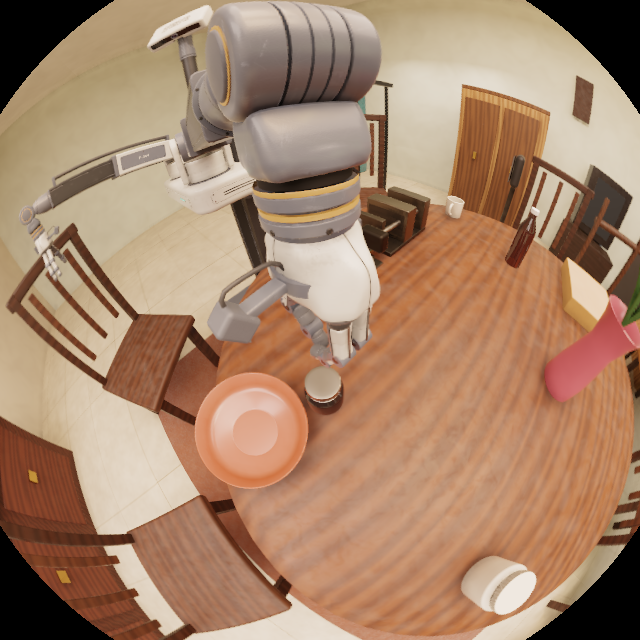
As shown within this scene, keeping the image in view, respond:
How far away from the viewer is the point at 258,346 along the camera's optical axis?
1.707ft

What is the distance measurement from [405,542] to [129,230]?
4939 mm

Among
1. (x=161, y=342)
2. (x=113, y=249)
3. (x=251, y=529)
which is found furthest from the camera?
(x=113, y=249)

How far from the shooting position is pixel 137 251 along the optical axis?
8.854 feet

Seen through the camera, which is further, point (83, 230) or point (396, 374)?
point (83, 230)

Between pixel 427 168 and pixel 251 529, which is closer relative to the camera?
pixel 251 529

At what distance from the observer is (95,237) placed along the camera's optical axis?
8.035ft

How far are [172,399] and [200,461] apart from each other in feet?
1.559

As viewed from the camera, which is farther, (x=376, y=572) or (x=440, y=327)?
(x=440, y=327)

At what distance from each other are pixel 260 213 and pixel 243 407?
0.407 metres

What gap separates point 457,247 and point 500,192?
2057mm

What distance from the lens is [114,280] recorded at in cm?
231.1

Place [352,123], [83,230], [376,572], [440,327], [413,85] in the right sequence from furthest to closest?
1. [83,230]
2. [413,85]
3. [440,327]
4. [376,572]
5. [352,123]

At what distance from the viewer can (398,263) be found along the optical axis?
0.657 m

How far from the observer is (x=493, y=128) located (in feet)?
4.007

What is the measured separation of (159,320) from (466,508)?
4.709ft

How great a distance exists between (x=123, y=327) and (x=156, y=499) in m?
1.673

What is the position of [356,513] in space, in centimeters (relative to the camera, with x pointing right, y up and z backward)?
(6.3, -33.2, -29.1)

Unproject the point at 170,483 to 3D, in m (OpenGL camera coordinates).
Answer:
(-0.890, -0.973, -0.911)

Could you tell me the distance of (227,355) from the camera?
0.518 meters

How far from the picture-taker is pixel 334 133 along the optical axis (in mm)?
75

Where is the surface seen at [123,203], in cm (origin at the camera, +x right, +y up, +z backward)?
(-341.8, 202.7, -257.2)

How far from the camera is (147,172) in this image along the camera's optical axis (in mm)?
2588
